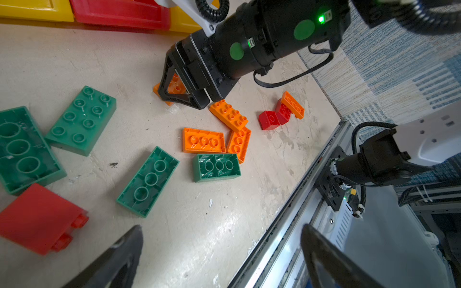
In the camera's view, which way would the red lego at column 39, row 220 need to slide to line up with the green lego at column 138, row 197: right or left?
Right.
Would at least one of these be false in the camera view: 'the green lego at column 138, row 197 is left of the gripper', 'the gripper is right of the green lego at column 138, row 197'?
No.
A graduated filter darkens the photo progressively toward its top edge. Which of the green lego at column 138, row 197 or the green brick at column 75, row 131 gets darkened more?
The green brick.
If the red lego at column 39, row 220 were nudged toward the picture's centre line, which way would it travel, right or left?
Right.
